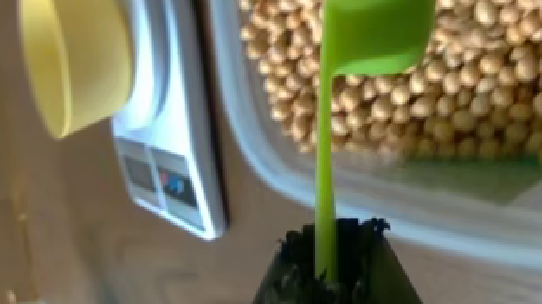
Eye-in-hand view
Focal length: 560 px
1. Where along the depth axis is the surface at (530, 102), counting from the camera in cm? No need to be exact.
13
2. I need to know: is the surface at (103, 247) nearer the camera than the surface at (397, 213) is? Yes or no?
No.
3. Need depth of the surface at (399, 33) from the camera. Measure in cm. No need to be exact.
12
4. depth from camera for the surface at (101, 111)
Measure in cm. No need to be exact.
38
